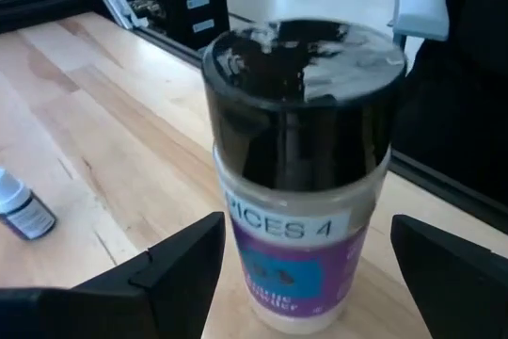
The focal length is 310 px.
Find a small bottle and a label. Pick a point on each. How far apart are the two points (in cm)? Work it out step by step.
Small bottle: pixel (8, 198), depth ≈ 14.3 cm
Label: pixel (33, 220), depth ≈ 15.6 cm
Offset in the image plane ≈ 1.3 cm
Depth offset = 15.6 - 14.3 = 1.3 cm
Total distance = √(offset in the image plane² + depth offset²) = √(1.3² + 1.3²) = 1.8 cm
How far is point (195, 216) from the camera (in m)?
0.173
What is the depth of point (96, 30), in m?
0.387
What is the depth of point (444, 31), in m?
0.547
